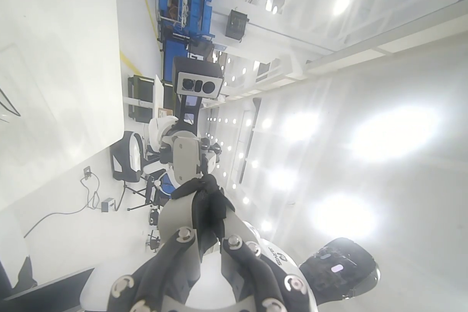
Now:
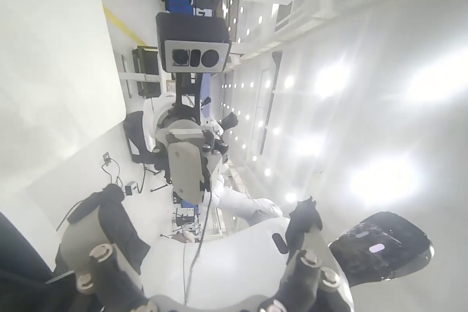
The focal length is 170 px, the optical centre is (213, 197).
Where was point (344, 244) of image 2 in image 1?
[311, 265]
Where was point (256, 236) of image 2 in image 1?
hidden
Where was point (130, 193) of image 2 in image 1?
[106, 210]
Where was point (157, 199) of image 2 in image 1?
[133, 218]
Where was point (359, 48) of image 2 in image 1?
[322, 106]
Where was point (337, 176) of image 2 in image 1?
[307, 209]
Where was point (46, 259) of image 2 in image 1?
[9, 272]
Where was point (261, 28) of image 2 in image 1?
[244, 77]
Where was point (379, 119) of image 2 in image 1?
[339, 162]
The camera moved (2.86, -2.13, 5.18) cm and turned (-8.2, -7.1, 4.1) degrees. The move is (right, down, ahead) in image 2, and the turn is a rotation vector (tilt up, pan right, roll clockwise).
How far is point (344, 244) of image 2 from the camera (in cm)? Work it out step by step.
Same point in image 1: (311, 265)
Lens distortion: small
Without the rotation = (311, 265) rotated by (8.2, 7.1, -4.1) degrees = (340, 234)
Shift in y = 234 − 244 = -10 px
Pixels from centre = 234 − 197 = 37 px
Depth = (focal length × move down − pixels from centre × move ahead) / shift = (170 × (-2.13) − 37 × 5.18) / (-10) = (-362.1 − 191.66) / (-10) = -553.76 / (-10) = 55.4 cm
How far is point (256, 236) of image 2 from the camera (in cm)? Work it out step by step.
Same point in image 1: hidden, so can't triangulate
Depth ≈ 50.4 cm
